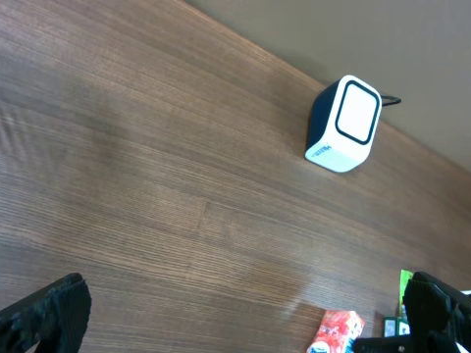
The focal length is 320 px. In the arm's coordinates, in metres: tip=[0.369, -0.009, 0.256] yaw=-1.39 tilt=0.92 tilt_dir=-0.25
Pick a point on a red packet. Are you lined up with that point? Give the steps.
Red packet: pixel (339, 332)
Where the gripper would land, going straight down: (117, 291)
Error right in the picture: about 0.268 m
Error up in the picture: about -0.047 m
Picture right, in the arm's axes = (cos(yaw), sin(yaw)) = (cos(-1.39), sin(-1.39)) = (0.180, -0.984)
Picture up, in the arm's axes = (-sin(yaw), cos(yaw)) = (0.984, 0.180)
Move = error right * picture right + error up * picture up = 0.268 * (0.180, -0.984) + (-0.047) * (0.984, 0.180) = (0.002, -0.272) m
New position = tip + move = (0.369, -0.009) + (0.002, -0.272) = (0.371, -0.281) m
Length of the move = sqrt(0.002^2 + (-0.272)^2) = 0.272 m
Lined up (within 0.02 m)? 0.272 >= 0.02, so no
